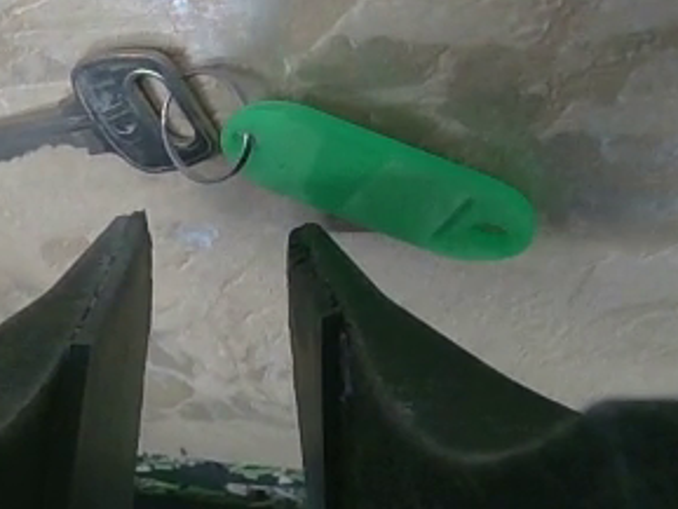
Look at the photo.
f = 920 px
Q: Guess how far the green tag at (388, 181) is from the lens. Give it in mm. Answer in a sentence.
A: The depth is 139 mm.
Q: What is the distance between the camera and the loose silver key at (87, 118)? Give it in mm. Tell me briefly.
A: About 152 mm from the camera.
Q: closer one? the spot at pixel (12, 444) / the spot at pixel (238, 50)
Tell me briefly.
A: the spot at pixel (12, 444)
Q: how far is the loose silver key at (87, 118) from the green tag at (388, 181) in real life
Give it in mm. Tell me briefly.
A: Estimated: 53 mm.
